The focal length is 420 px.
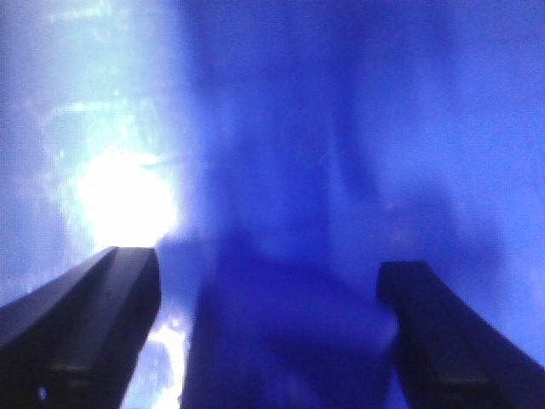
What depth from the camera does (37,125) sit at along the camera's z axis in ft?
0.49

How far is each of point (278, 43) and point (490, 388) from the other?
0.439 ft

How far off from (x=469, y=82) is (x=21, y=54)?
0.17 meters

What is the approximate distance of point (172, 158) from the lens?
158mm

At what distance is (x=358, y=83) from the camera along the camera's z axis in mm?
164

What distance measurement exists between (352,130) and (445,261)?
61 mm

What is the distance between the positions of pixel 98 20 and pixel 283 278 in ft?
0.36

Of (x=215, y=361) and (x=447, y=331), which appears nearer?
(x=447, y=331)

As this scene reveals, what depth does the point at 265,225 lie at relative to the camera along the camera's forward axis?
15.8 centimetres

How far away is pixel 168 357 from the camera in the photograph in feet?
0.51

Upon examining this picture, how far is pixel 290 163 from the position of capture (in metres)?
0.16

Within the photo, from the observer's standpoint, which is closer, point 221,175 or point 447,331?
point 447,331

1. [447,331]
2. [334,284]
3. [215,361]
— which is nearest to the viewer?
[447,331]

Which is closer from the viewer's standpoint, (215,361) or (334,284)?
(215,361)

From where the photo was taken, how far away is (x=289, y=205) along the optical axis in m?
0.16

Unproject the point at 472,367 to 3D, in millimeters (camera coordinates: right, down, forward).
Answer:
(35, 30, 72)

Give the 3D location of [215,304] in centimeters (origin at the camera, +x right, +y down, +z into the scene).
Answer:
(-1.6, 4.0, 14.4)

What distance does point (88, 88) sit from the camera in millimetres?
151

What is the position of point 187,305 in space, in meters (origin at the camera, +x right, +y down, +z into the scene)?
(-0.028, 0.043, 0.155)

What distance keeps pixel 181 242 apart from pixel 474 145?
118mm

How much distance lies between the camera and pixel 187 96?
157mm

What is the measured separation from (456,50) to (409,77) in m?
0.02

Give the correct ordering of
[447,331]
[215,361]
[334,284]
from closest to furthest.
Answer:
[447,331] → [215,361] → [334,284]
